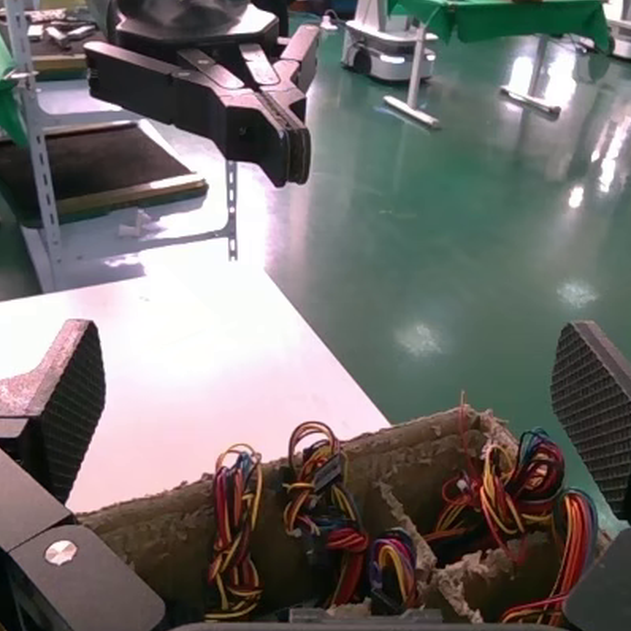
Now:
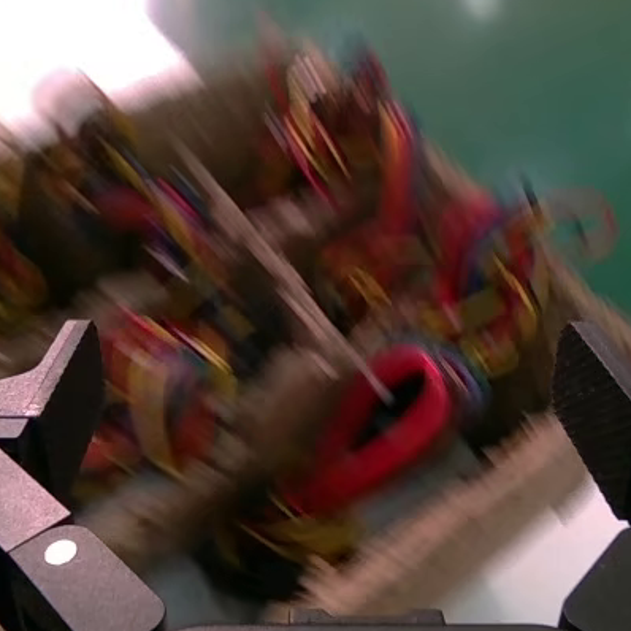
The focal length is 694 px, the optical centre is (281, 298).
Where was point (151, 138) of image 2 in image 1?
[363, 471]
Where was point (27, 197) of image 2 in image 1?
[268, 509]
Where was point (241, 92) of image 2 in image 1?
[433, 441]
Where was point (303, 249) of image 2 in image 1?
[487, 583]
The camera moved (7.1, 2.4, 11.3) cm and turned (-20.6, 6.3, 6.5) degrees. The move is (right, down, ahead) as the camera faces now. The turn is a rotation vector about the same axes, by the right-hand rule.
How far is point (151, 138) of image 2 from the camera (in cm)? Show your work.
Same point in image 1: (363, 471)
Lens distortion: small
Corrected for the turn = (363, 471) rotated by (20.6, -6.3, -6.5) degrees = (289, 212)
Shift in x = 289 − 151 = 138 px
Pixels from centre = 289 − 281 = 8 px
Depth = (focal length × move right − pixels from centre × move ahead) / shift = (694 × 7.1 − 8 × 11.3) / 138 = (4927.4 − 90.4) / 138 = 4837 / 138 = 35.1 cm
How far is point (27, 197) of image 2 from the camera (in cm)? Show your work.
Same point in image 1: (268, 509)
Lens distortion: small
Corrected for the turn = (268, 509) rotated by (20.6, -6.3, -6.5) degrees = (202, 258)
Shift in x = 202 − 27 = 175 px
Pixels from centre = 202 − 281 = -79 px
Depth = (focal length × move right − pixels from centre × move ahead) / shift = (694 × 7.1 − (-79) × 11.3) / 175 = (4927.4 − (-892.7)) / 175 = 5820.1 / 175 = 33.3 cm
